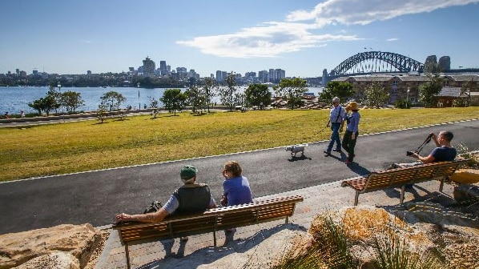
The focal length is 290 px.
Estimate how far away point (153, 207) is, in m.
5.422
